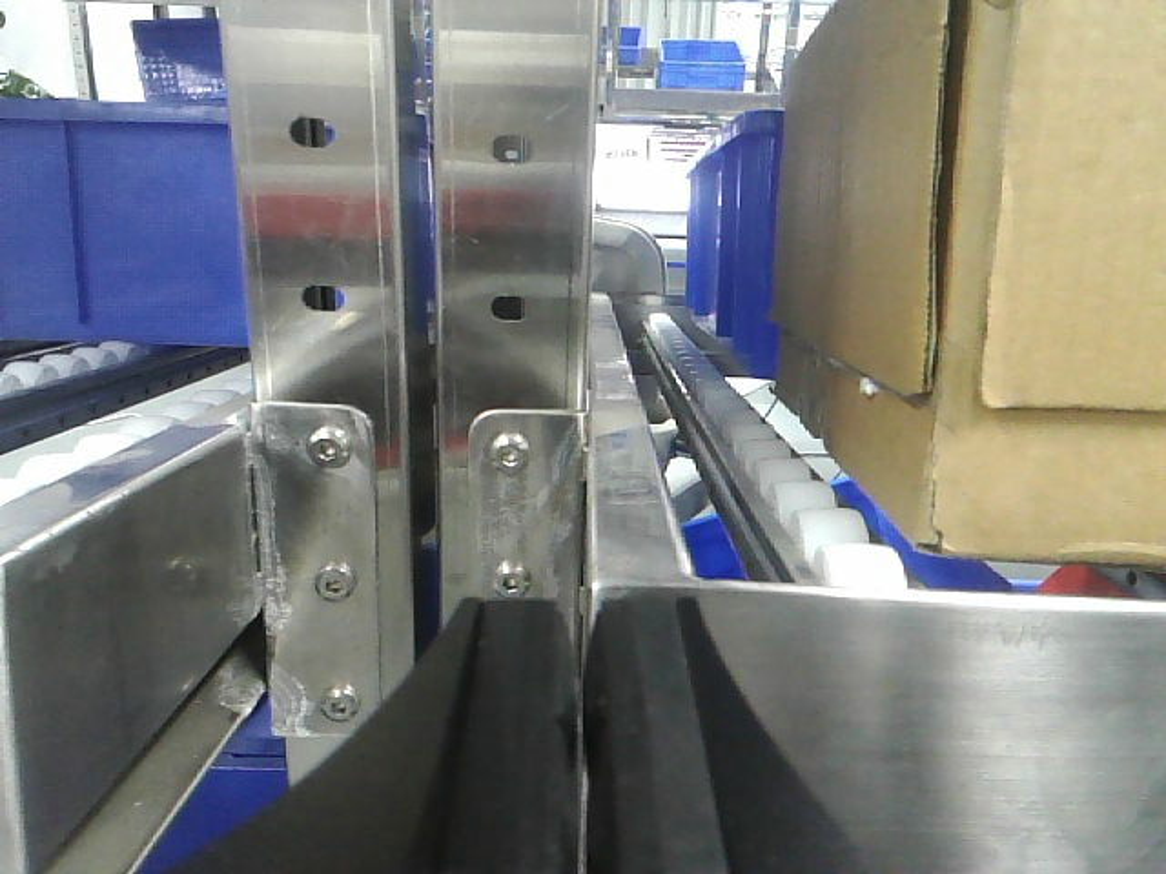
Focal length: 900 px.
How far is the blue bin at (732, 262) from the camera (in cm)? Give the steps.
Real span ≈ 16.6 cm
Edges: (731, 344), (736, 118)
Span in pixels = √((736 - 731)² + (344 - 118)²) = 226 px
Distance from the camera = focal length · real span / span in pixels = 900 · 16.6 / 226 = 66.1 cm
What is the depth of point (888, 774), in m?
0.167
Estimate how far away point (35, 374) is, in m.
0.620
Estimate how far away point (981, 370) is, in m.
0.259
